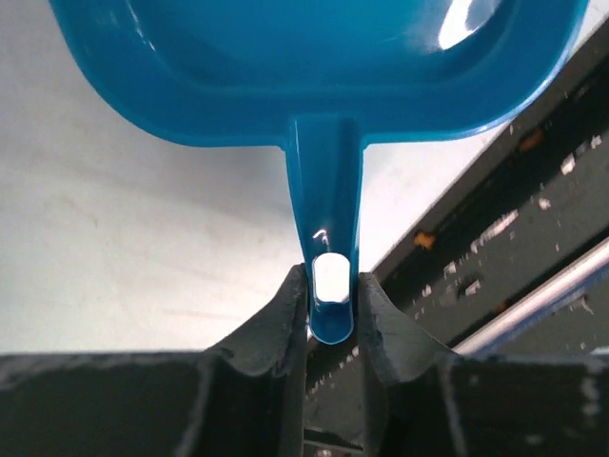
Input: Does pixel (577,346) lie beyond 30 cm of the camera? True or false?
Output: False
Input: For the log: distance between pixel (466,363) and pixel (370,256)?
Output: About 14.2 cm
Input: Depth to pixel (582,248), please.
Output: About 16.6 cm
